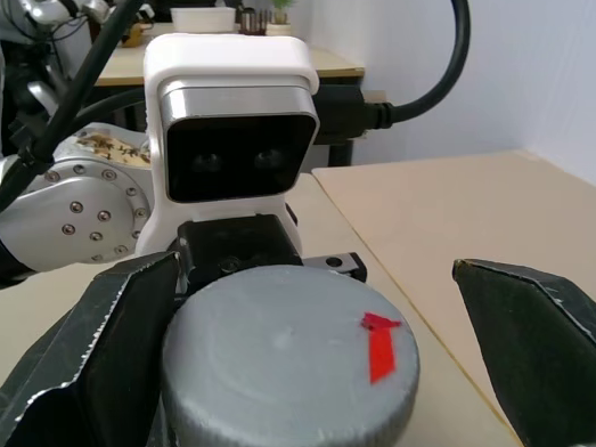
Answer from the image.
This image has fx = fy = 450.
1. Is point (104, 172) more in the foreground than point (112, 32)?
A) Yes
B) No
B
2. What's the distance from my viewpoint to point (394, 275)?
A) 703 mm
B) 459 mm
B
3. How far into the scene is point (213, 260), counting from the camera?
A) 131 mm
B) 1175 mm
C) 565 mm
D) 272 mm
A
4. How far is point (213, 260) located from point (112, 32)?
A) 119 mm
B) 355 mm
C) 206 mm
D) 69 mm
D
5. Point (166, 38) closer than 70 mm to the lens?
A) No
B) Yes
A
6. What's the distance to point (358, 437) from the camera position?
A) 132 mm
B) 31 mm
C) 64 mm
C
